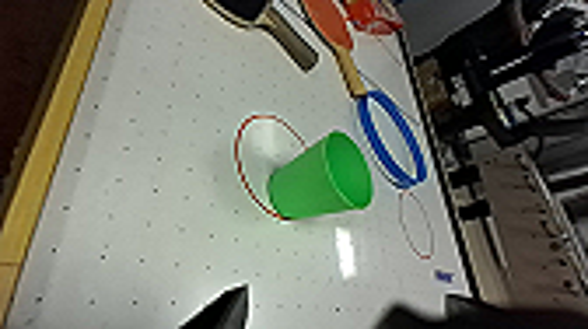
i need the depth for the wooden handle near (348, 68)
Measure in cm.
around 56.1 cm
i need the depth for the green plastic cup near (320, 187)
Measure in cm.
around 27.6 cm
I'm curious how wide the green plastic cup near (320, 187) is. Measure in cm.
around 5.7 cm
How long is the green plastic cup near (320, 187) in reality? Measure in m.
around 0.099 m
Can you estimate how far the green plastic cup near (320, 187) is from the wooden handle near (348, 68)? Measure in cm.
around 35.1 cm
